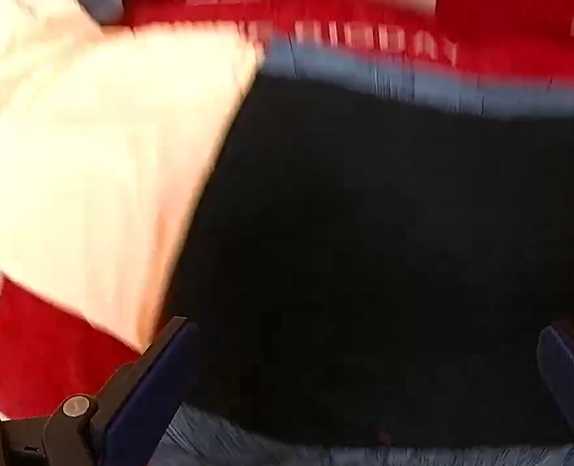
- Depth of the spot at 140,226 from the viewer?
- Roughly 26.8 centimeters.
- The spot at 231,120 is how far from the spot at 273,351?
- About 18.4 centimeters.
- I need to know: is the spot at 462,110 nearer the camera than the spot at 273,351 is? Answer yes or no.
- no
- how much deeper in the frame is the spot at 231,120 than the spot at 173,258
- by 5.3 centimeters
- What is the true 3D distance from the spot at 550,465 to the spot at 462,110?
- roughly 27.0 centimeters
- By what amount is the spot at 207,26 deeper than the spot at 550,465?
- 22.8 centimeters.
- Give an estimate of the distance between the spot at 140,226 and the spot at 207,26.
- Straight line: 23.9 centimeters.
